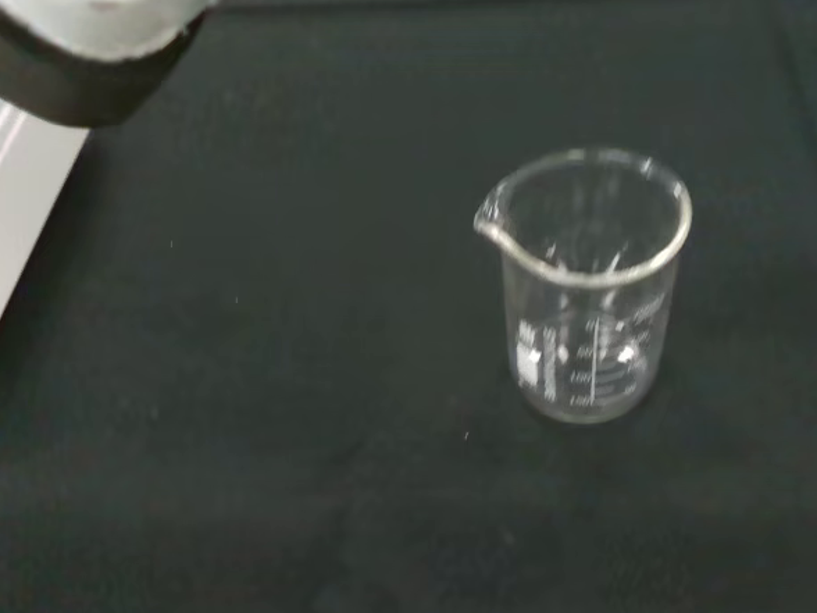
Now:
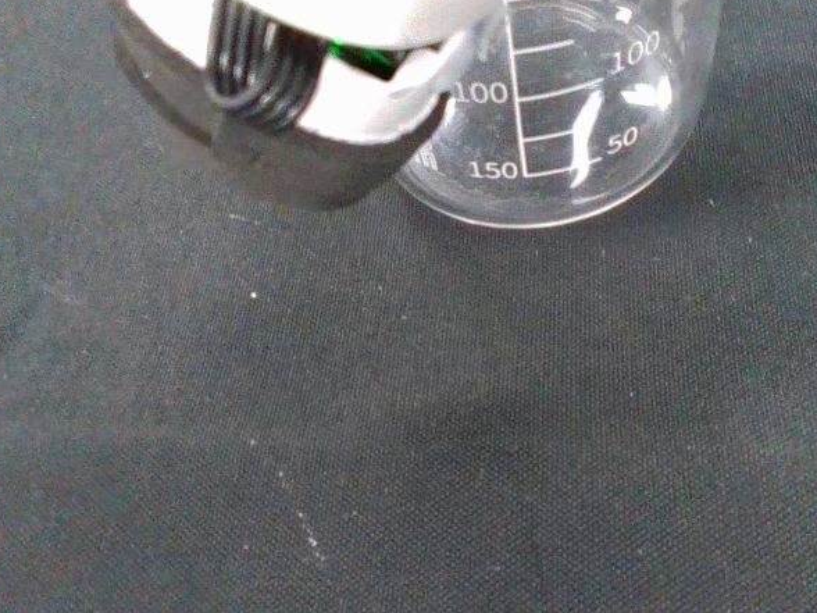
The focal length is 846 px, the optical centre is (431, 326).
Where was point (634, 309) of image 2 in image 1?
[626, 451]
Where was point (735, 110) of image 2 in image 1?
[668, 362]
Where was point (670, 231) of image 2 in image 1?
[641, 417]
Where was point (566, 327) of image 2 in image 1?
[598, 457]
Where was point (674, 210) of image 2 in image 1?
[642, 407]
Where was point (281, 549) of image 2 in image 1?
[488, 546]
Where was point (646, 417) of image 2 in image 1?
[632, 496]
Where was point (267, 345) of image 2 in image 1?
[471, 462]
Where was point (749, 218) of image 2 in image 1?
[673, 413]
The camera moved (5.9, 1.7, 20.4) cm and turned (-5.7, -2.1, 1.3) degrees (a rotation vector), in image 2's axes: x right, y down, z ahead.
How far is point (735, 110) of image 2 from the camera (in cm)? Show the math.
Match in image 1: (668, 362)
Lens distortion: small
Corrected for the turn = (668, 362) rotated by (5.7, 2.1, -1.3) degrees = (702, 272)
Disparity in y = 272 - 110 = 162 px
Pixels from centre = 272 - 326 = -54 px
Depth = (focal length × move down - pixels from centre × move ahead) / disparity = (846 × 1.7 - (-54) × 20.4) / 162 = (1438.2 - (-1101.6)) / 162 = 2539.8 / 162 = 15.7 cm
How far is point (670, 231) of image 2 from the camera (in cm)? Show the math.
Match in image 1: (641, 417)
Lens distortion: small
Corrected for the turn = (641, 417) rotated by (5.7, 2.1, -1.3) degrees = (674, 328)
Disparity in y = 328 - 231 = 97 px
Pixels from centre = 328 - 326 = 2 px
Depth = (focal length × move down - pixels from centre × move ahead) / disparity = (846 × 1.7 - 2 × 20.4) / 97 = (1438.2 - 40.8) / 97 = 1397.4 / 97 = 14.4 cm
